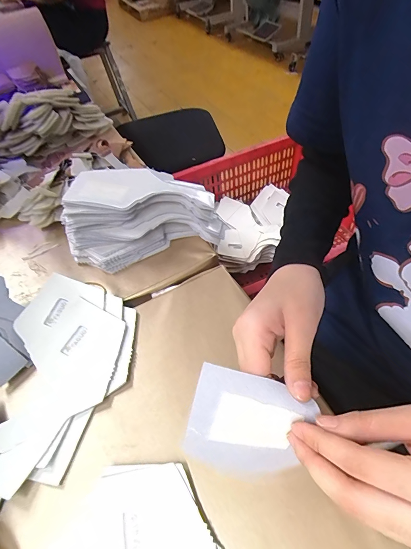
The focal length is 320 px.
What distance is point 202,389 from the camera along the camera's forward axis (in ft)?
0.72

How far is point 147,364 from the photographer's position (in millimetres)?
337

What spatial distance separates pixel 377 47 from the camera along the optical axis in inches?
8.37

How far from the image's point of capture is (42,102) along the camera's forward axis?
555 millimetres

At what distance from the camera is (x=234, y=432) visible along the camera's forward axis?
219 millimetres

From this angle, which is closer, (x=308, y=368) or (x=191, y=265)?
(x=308, y=368)

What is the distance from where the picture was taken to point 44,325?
0.35m

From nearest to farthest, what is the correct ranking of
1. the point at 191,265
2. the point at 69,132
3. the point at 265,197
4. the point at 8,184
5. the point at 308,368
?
the point at 308,368 → the point at 191,265 → the point at 8,184 → the point at 69,132 → the point at 265,197

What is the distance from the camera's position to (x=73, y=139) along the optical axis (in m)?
0.62

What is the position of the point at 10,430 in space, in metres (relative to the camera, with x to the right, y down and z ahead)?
(-0.181, 0.144, 0.295)

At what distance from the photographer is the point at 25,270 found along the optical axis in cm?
42.7

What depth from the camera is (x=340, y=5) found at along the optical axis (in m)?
0.22

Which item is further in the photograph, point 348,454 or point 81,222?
point 81,222

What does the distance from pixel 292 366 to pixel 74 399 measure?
0.22 m

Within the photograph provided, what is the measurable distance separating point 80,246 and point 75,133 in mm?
323

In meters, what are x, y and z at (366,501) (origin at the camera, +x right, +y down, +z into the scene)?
(0.085, 0.120, 0.169)

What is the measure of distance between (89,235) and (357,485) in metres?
0.37

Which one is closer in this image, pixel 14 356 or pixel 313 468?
pixel 313 468

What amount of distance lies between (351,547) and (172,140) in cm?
152.3

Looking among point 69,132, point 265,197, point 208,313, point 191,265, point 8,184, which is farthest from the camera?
point 265,197

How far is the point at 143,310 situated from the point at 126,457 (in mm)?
155

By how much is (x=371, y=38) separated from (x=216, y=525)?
0.37 m

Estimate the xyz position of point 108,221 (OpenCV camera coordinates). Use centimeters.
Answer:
(-11.9, -6.5, 39.3)
